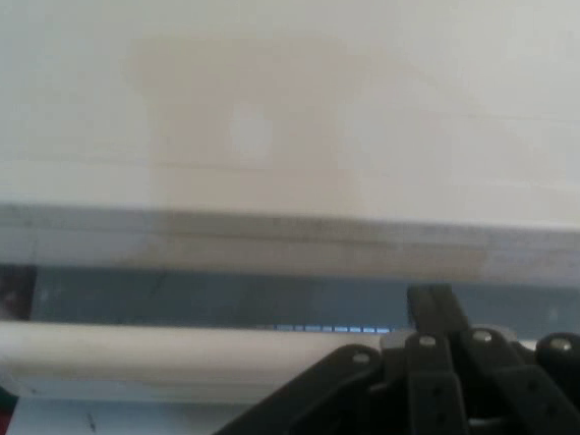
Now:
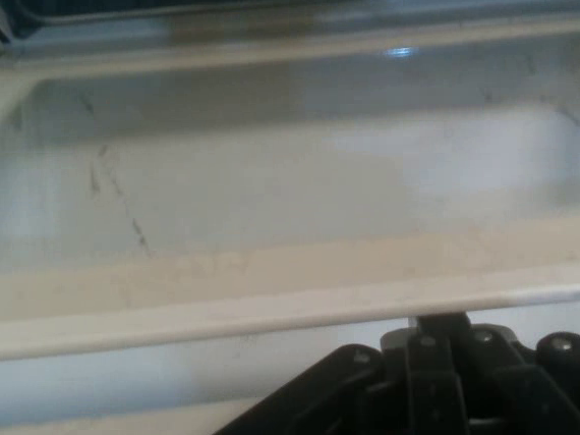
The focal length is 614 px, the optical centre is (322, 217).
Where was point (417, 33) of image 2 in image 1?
hidden
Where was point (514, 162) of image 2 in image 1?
out of view
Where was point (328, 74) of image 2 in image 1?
hidden
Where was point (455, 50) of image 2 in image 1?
hidden
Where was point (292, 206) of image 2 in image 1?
out of view
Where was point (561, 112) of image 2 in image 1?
out of view
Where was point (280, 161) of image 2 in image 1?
out of view
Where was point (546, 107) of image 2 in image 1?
out of view
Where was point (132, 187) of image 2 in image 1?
out of view
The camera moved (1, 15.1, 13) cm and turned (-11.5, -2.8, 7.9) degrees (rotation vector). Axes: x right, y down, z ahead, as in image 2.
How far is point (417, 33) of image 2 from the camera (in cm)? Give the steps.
Match in image 1: hidden, so can't triangulate
Estimated depth ≈ 37.2 cm
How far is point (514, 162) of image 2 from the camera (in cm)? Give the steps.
Match in image 1: out of view, so can't triangulate
Estimated depth ≈ 37.4 cm
